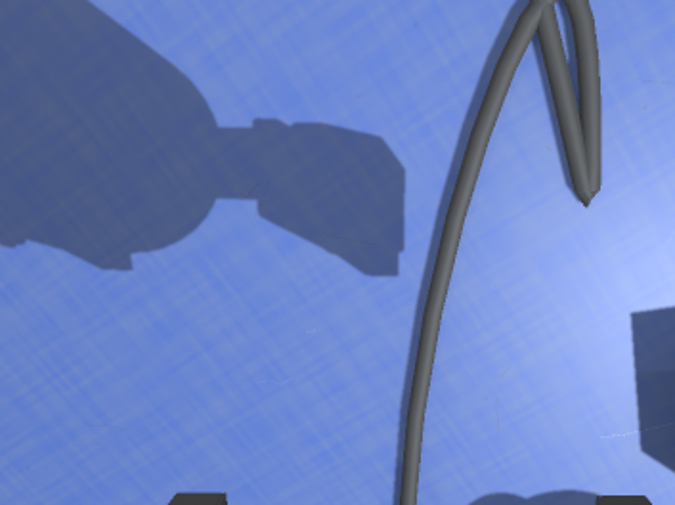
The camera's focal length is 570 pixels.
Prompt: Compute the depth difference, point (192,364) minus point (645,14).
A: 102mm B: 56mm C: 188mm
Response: B

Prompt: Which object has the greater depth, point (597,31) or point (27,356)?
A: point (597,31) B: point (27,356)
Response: B

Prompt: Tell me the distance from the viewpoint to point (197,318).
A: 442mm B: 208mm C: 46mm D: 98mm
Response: B

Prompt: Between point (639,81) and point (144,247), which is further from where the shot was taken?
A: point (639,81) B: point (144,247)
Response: B

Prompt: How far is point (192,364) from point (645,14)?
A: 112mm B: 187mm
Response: B

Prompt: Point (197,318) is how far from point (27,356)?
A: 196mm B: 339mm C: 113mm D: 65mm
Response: D

